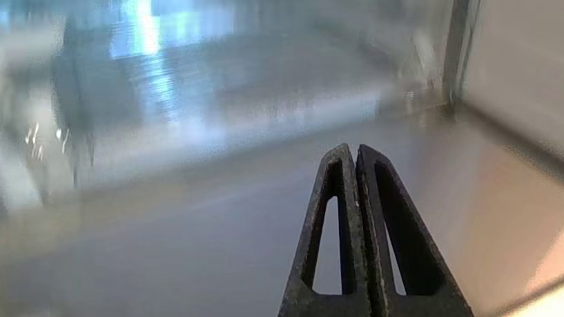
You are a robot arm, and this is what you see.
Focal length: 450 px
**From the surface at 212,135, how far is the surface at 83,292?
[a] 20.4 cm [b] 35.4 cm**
a

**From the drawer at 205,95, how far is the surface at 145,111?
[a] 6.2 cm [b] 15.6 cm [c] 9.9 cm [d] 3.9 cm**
a

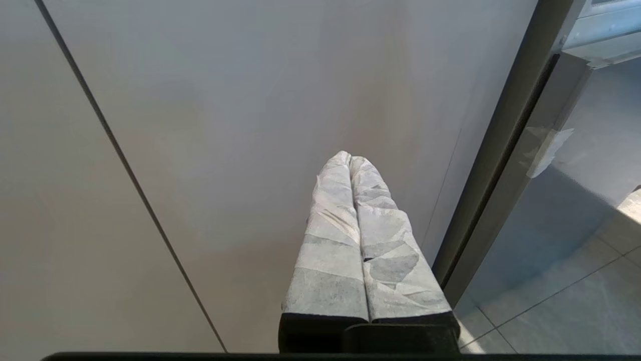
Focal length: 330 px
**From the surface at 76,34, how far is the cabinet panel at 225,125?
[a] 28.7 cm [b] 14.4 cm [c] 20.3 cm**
b

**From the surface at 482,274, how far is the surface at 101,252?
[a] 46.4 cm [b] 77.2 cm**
b

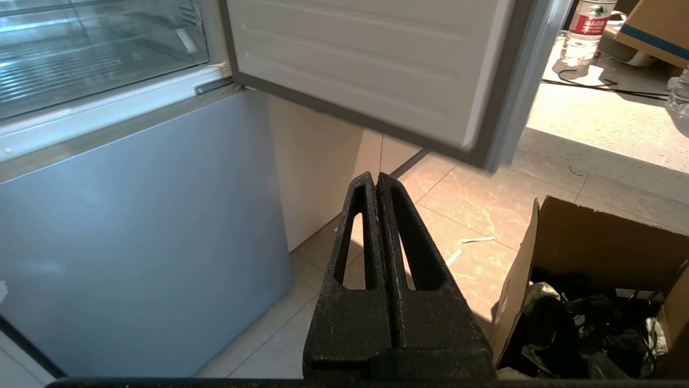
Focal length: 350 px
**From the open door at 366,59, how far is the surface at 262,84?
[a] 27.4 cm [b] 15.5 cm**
a

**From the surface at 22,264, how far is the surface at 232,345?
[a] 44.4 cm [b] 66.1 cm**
b

